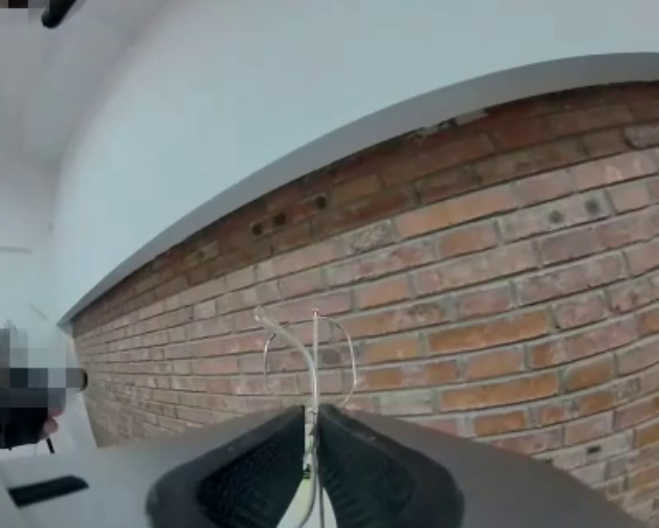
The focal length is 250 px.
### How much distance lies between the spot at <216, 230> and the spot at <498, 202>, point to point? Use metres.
Roughly 0.710 m

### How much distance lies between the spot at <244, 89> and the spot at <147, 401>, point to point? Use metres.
Roughly 1.227 m

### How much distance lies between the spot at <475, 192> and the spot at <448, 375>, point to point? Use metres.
Roughly 0.348 m

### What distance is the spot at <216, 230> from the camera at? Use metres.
Roughly 0.699 m

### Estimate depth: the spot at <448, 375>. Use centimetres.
Roughly 41.8 cm

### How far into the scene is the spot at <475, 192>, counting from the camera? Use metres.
Roughly 0.432 m

